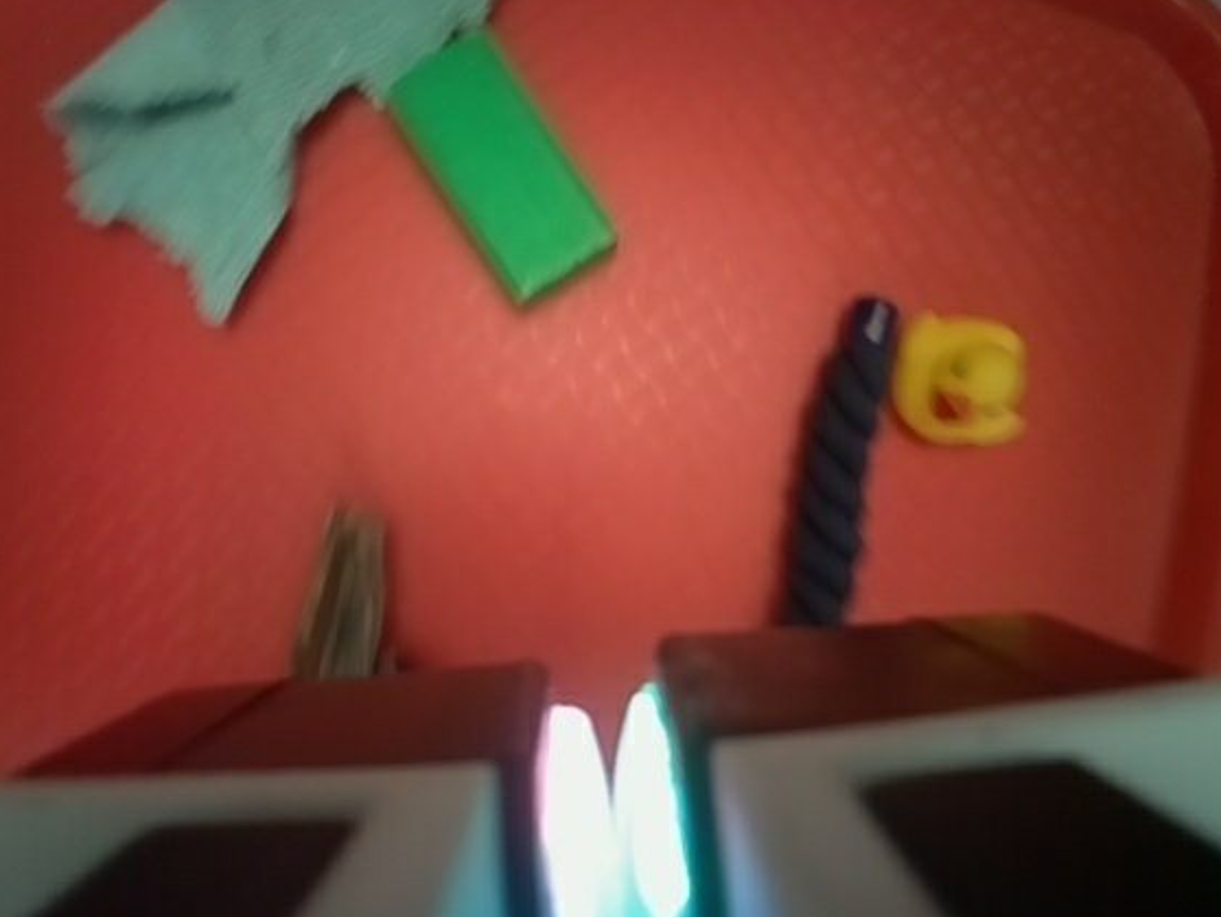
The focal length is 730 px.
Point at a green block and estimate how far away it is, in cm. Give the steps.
Position in the image: (469, 119)
Edges: (430, 58), (570, 275)
Apparent size = sqrt((570 - 430)**2 + (275 - 58)**2) = 258 px
Physical size ~ 6.4 cm
Depth = focal length * physical size / apparent size = 730 * 6.4 / 258 = 18.1 cm
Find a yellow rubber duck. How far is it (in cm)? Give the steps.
Position in the image: (961, 366)
Edges: (893, 379), (1022, 379)
Apparent size = 1022 - 893 = 129 px
Physical size ~ 3.1 cm
Depth = focal length * physical size / apparent size = 730 * 3.1 / 129 = 17.5 cm
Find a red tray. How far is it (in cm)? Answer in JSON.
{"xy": [1018, 130], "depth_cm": 19.1}
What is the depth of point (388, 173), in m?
0.18
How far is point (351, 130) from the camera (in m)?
0.18
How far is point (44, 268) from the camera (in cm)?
17.6
